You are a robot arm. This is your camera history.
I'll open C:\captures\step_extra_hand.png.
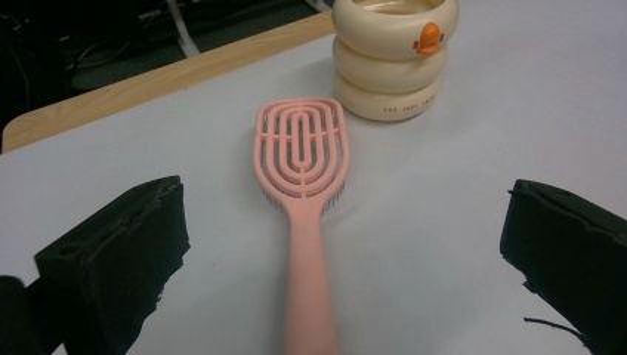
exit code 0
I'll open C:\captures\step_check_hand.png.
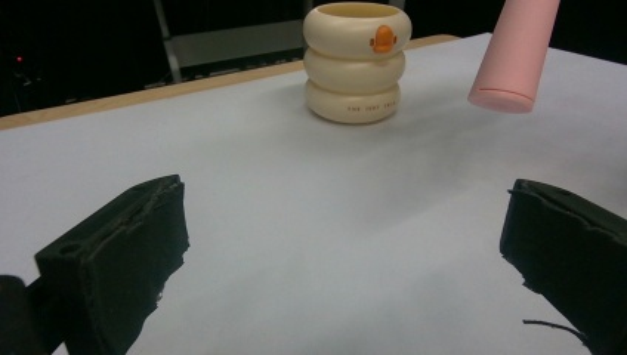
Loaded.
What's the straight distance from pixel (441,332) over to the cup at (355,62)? 22.2 cm.
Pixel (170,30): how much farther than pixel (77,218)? 128.3 cm.
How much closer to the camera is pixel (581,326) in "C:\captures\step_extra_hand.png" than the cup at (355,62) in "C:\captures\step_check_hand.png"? 21.7 cm.
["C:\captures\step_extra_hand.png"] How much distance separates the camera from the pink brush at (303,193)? 22.6 cm.
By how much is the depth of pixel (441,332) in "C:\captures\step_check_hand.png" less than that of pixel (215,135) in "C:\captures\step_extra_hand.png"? 15.0 cm.
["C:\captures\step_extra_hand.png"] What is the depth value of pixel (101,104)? 37.8 cm.
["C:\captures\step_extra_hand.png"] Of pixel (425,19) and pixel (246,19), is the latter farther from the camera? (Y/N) Y.
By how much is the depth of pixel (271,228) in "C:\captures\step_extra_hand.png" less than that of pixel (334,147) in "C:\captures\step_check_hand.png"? 5.1 cm.
